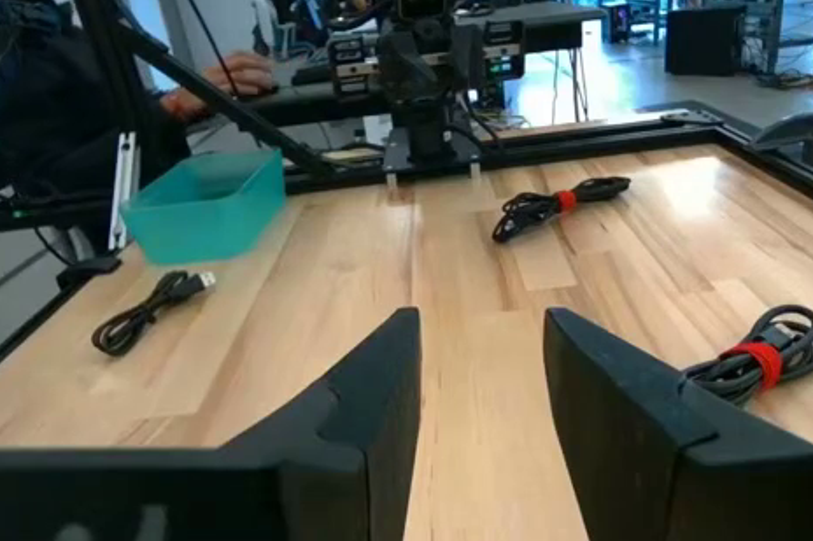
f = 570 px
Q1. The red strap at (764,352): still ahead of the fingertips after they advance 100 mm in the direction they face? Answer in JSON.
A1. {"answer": true}

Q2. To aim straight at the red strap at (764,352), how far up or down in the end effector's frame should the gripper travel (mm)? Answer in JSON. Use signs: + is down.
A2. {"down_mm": 117}

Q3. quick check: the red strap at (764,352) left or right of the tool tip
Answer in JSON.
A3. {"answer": "right"}

